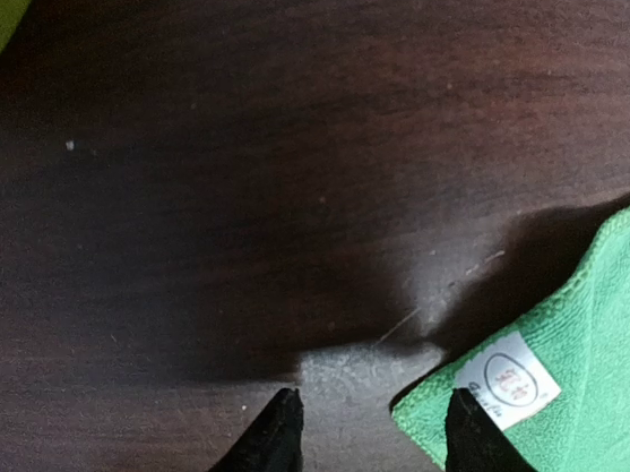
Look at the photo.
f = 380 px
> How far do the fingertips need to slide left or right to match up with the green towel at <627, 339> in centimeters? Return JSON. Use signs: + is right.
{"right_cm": 10.1}
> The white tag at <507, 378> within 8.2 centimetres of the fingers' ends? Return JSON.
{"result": true}
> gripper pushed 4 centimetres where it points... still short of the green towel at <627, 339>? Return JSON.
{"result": false}
